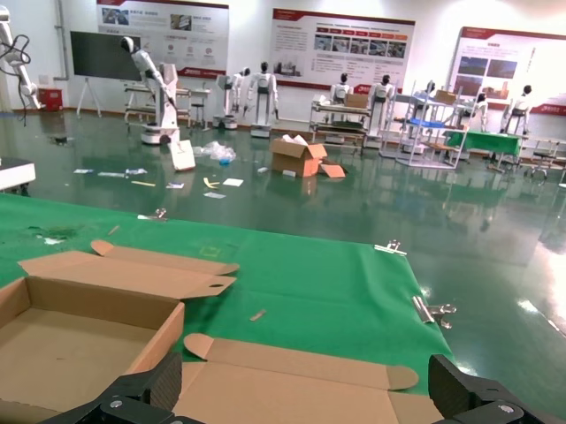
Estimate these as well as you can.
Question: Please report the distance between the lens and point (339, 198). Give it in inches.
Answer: Roughly 149.4 inches from the viewpoint.

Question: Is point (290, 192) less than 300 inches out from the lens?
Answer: Yes.

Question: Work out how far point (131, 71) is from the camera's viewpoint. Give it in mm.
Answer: I'd say 6328 millimetres.

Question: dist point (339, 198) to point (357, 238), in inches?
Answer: Roughly 40.0 inches in a straight line.

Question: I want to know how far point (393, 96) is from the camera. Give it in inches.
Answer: Approximately 232.4 inches.

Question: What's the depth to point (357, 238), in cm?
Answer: Around 284.9 centimetres.

